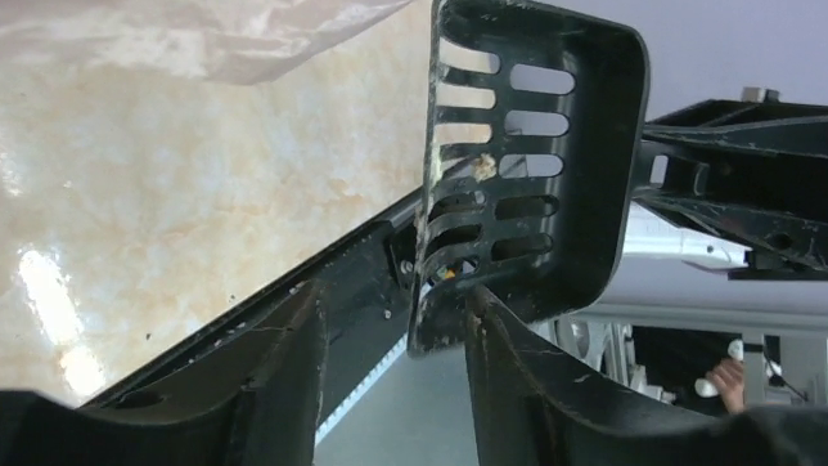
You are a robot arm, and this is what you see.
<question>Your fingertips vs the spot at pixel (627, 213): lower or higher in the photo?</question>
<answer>Lower</answer>
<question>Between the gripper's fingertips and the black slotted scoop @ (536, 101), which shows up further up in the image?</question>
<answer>The black slotted scoop @ (536, 101)</answer>
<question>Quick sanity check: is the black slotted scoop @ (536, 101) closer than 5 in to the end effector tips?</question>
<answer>Yep</answer>
